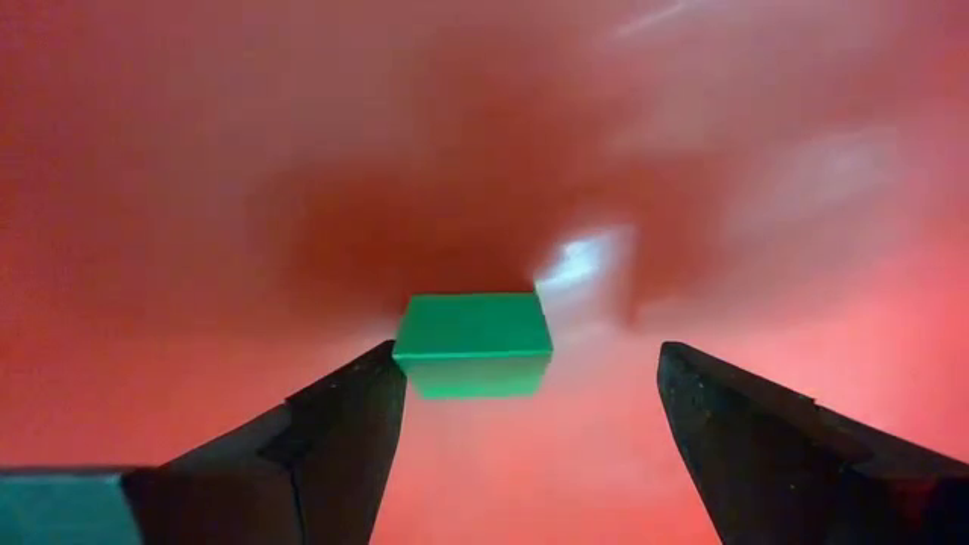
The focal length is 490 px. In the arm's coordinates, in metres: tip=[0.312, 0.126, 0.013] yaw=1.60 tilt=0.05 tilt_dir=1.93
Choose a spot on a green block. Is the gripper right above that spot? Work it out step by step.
Green block: pixel (473, 347)
Where the gripper would land: (534, 362)
Error right in the image ≈ -0.014 m
Error up in the image ≈ 0.008 m
Image right, in the arm's axes = (cos(yaw), sin(yaw)) = (cos(1.60), sin(1.60)) = (-0.029, 1.000)
Image up, in the arm's axes = (-sin(yaw), cos(yaw)) = (-1.000, -0.029)
Move = error right × image right + error up × image up = -0.014 × (-0.029, 1.000) + 0.008 × (-1.000, -0.029) = (-0.008, -0.014) m
Target = tip + move = (0.312, 0.126) + (-0.008, -0.014) = (0.304, 0.112) m
Distance to move = √((-0.008)² + (-0.014)²) = 0.016 m
Lined up (within 0.02 m)? 0.016 < 0.02, so yes
